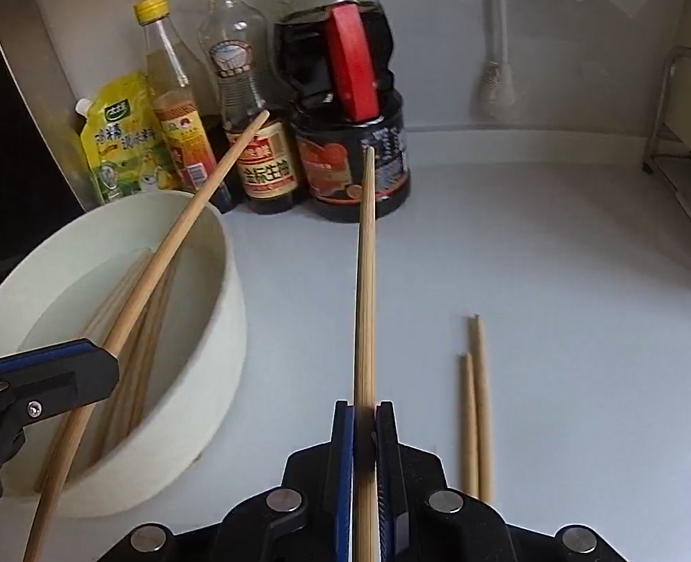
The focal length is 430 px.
distance from camera to the bowl at (213, 395)?
(A) 12 cm
(B) 49 cm
(C) 24 cm
(C)
How far into the scene is the point at (662, 270), counting from the camera?
(A) 117 cm
(B) 59 cm
(C) 230 cm
(D) 30 cm
(D)
Camera distance of the point at (549, 196)?
(A) 176 cm
(B) 18 cm
(C) 83 cm
(D) 39 cm
(D)
I'd like the distance from the camera to the point at (449, 4).
(A) 34 cm
(B) 16 cm
(C) 7 cm
(D) 72 cm
(A)
which is nearer, the point at (349, 161) or the point at (197, 177)
(A) the point at (197, 177)
(B) the point at (349, 161)
(B)
For the log: distance between the bowl at (213, 395) and the point at (662, 270)?
(A) 17 cm
(B) 37 cm
(C) 8 cm
(B)
What's the camera's distance to the point at (261, 268)?
(A) 77 cm
(B) 156 cm
(C) 38 cm
(D) 316 cm
(C)
